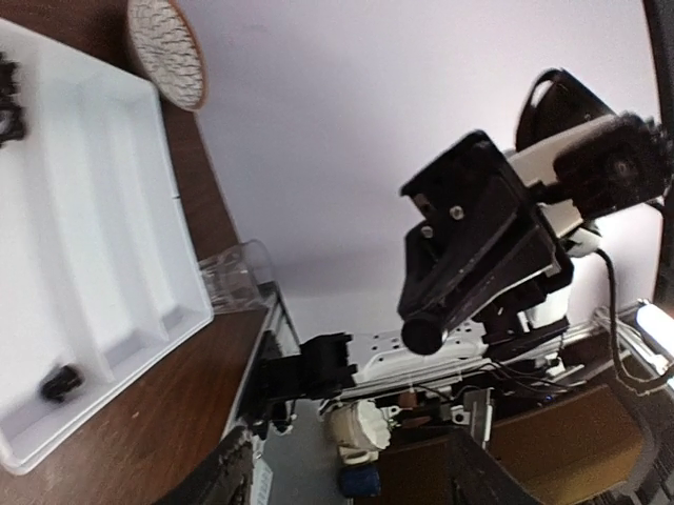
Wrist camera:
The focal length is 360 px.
Lining my fingers up with the white tray seen at (103, 294) takes a sideways move of 8.1 inches to the left.
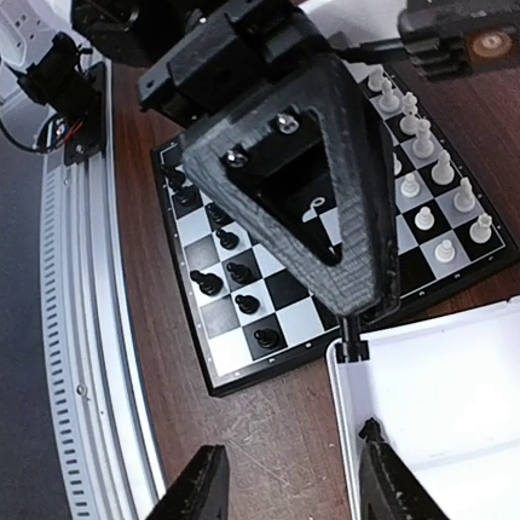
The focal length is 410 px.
Lining my fingers up with the white divided tray seen at (487, 398) takes a sideways move of 5.9 inches to the right.
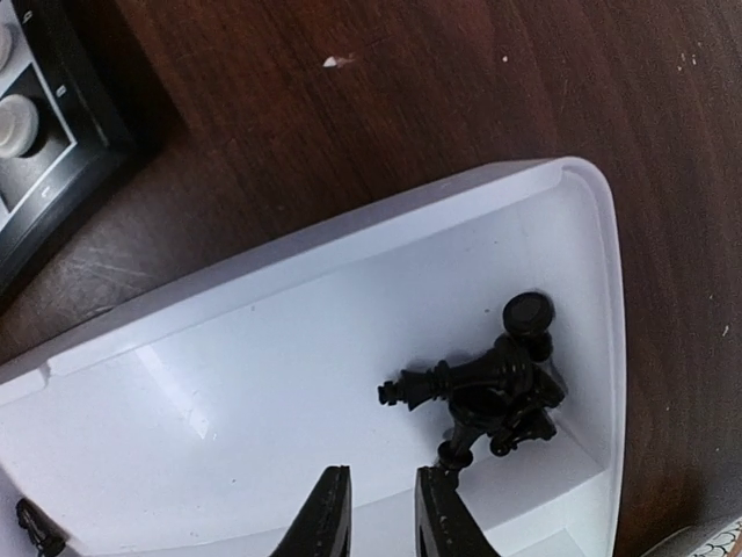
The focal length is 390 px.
Lining my fingers up with the white divided tray seen at (174, 428) takes a sideways move of 2.8 inches to the left.
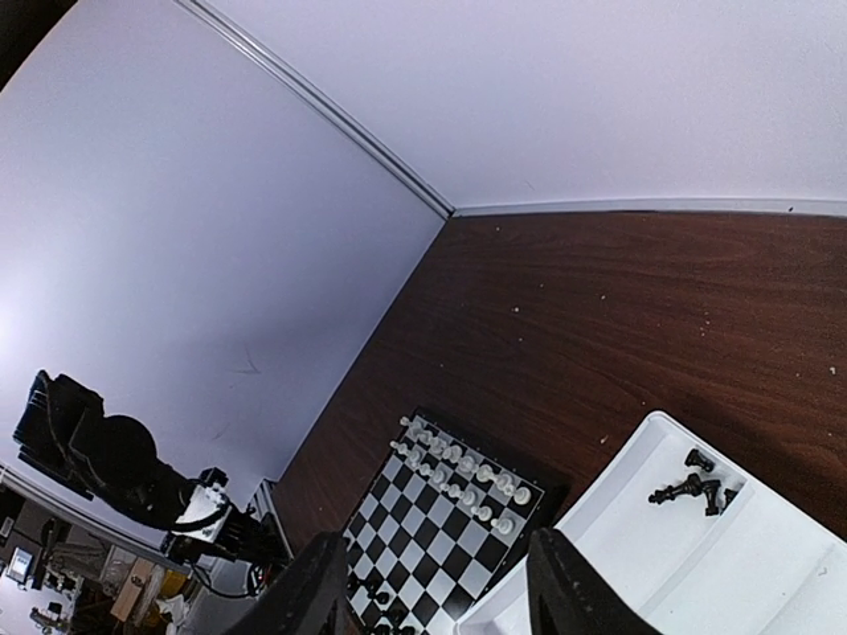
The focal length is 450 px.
Lining my fingers up with the white divided tray seen at (757, 568) takes a sideways move of 9.1 inches to the right.
